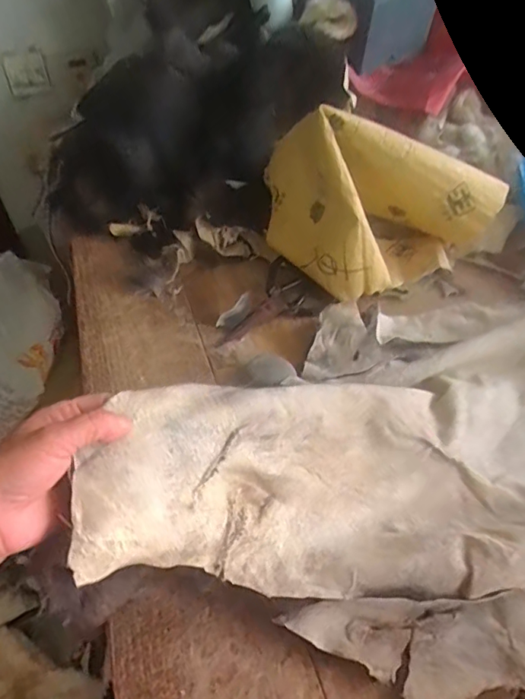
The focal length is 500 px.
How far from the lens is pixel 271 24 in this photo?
2.942 ft

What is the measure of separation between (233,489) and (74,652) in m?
0.976

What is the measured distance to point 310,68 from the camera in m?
0.805

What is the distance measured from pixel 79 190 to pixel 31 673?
3.367ft

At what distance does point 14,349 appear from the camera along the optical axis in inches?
47.85

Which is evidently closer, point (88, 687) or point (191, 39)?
point (191, 39)

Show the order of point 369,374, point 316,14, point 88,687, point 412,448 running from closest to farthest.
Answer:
point 412,448 < point 369,374 < point 316,14 < point 88,687

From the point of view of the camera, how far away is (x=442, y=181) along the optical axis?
2.115 feet

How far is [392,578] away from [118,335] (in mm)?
443

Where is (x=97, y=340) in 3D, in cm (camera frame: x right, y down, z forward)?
(-21.7, -1.2, 65.1)

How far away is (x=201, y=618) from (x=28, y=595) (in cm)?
99.5

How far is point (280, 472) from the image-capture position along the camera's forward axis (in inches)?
16.07

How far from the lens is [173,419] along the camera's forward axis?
1.209 ft

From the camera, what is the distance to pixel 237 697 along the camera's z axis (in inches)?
14.65

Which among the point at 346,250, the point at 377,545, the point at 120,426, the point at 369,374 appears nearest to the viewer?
the point at 120,426

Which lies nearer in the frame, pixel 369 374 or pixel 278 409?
pixel 278 409

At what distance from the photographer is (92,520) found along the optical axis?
314 millimetres

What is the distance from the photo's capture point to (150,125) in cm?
79.1

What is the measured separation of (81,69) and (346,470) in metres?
1.242

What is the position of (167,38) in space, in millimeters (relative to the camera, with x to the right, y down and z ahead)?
(-170, -560, 891)

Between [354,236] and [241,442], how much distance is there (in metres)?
0.358

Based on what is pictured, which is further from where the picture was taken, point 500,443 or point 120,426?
point 500,443

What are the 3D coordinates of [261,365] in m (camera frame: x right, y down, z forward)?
(-0.001, 0.019, 0.601)
